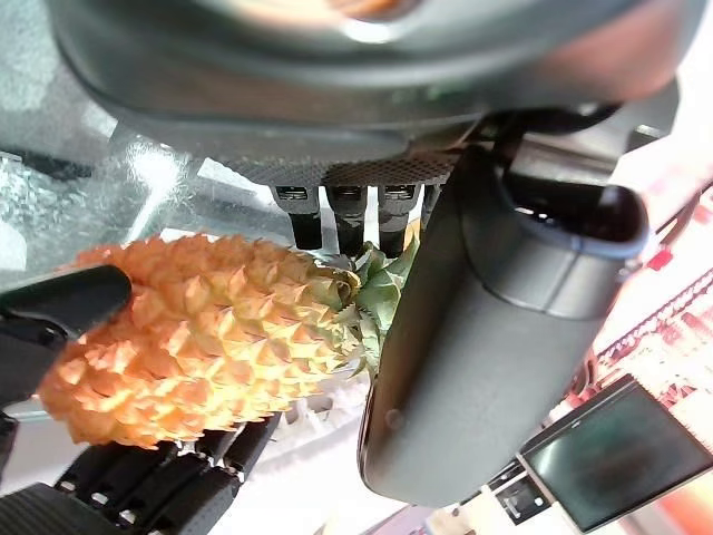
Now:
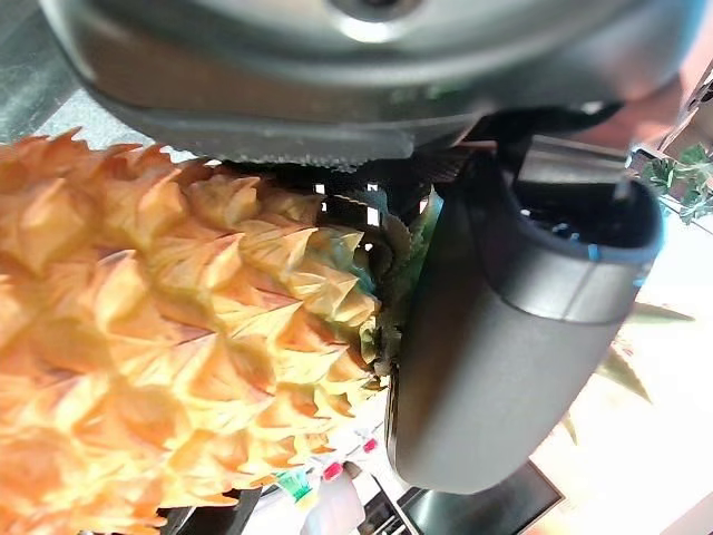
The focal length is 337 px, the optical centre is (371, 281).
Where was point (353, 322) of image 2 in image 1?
moved
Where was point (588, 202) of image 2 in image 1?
on the gripper
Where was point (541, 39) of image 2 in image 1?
on the gripper
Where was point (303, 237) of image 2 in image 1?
moved
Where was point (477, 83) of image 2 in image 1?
on the gripper
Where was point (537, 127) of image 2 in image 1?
on the gripper
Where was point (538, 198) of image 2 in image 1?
on the gripper
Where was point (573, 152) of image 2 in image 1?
moved
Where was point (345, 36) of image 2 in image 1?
on the gripper
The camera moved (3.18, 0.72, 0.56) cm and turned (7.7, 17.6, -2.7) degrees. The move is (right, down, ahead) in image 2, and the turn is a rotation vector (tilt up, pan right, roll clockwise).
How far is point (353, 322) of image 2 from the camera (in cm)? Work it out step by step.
In image 1: it moved, so can't triangulate
Depth by eye ≈ 8.0 cm
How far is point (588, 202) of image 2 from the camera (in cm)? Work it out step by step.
In image 1: it moves with the camera, so can't triangulate
Depth by eye ≈ 5.6 cm
